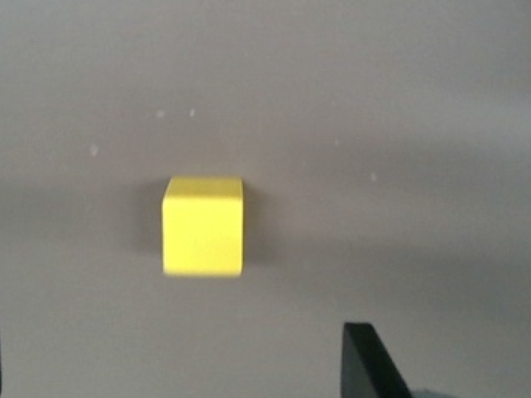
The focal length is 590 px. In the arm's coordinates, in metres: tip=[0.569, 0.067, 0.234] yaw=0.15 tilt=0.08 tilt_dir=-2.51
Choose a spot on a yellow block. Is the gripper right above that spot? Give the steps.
Yellow block: at (202, 211)
Spot straight below the gripper: (219, 158)
Gap right in the picture ≈ -0.009 m
Gap up in the picture ≈ -0.024 m
Picture right, in the arm's axes = (cos(yaw), sin(yaw)) = (cos(0.15), sin(0.15)) = (0.989, 0.149)
Picture up, in the arm's axes = (-sin(yaw), cos(yaw)) = (-0.149, 0.989)
Move = gap right × picture right + gap up × picture up = -0.009 × (0.989, 0.149) + (-0.024) × (-0.149, 0.989) = (-0.005, -0.025) m
Goal = tip + move = (0.569, 0.067) + (-0.005, -0.025) = (0.564, 0.042) m
Distance to move = √((-0.005)² + (-0.025)²) = 0.025 m
Lined up (within 0.02 m)? 0.025 ≥ 0.02, so no
